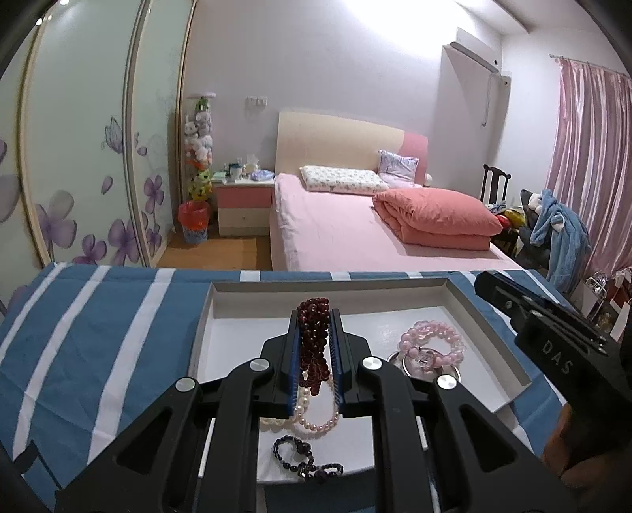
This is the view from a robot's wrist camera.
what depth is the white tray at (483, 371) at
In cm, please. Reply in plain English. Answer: 21cm, roughly.
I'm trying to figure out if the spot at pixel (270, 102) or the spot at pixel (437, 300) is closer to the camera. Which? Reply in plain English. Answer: The spot at pixel (437, 300) sits closer.
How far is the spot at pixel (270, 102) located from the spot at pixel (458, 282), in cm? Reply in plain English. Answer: Looks like 200cm.
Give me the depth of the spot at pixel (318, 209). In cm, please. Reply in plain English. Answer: Maybe 142cm.
